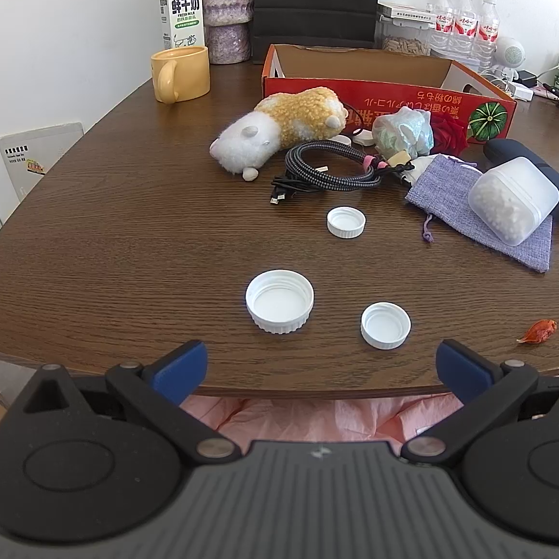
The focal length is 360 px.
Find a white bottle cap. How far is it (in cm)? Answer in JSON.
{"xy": [279, 296], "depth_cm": 22.1}
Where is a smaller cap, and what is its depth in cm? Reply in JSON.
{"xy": [384, 320], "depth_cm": 21.7}
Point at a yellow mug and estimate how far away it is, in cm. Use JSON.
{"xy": [180, 70], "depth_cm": 46.4}
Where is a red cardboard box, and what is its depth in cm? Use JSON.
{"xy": [306, 68], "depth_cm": 55.8}
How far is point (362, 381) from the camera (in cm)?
19.3
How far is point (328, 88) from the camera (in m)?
0.338
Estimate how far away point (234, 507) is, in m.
0.043
